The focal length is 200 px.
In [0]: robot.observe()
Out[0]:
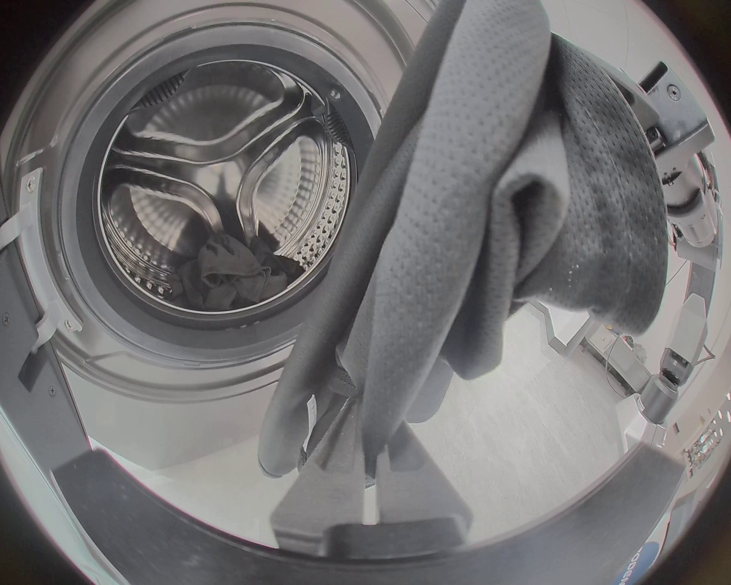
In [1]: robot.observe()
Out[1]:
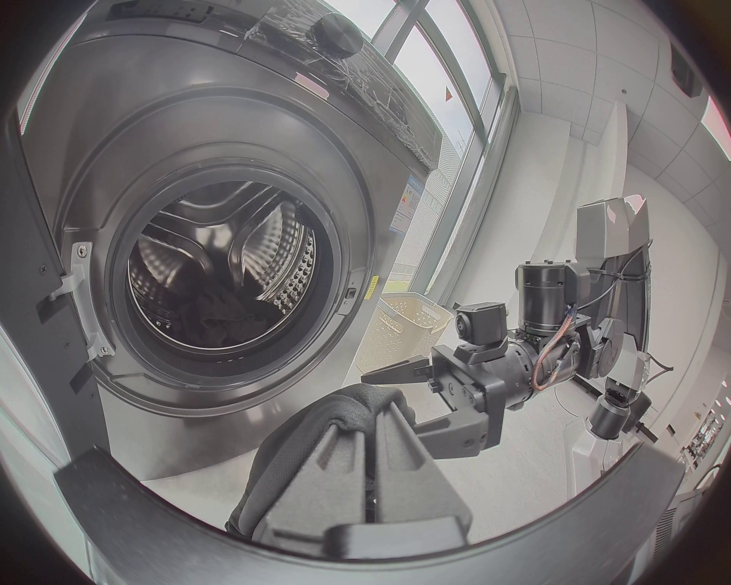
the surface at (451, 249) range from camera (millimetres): 1982
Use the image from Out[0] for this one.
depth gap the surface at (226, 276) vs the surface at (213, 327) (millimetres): 36
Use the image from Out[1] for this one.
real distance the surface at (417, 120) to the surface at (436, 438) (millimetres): 408
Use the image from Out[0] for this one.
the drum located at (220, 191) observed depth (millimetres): 301
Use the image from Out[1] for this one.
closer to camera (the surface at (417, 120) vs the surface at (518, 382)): surface at (518, 382)
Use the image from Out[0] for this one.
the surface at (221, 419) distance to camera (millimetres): 240
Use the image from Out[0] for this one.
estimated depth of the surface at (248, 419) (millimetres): 290
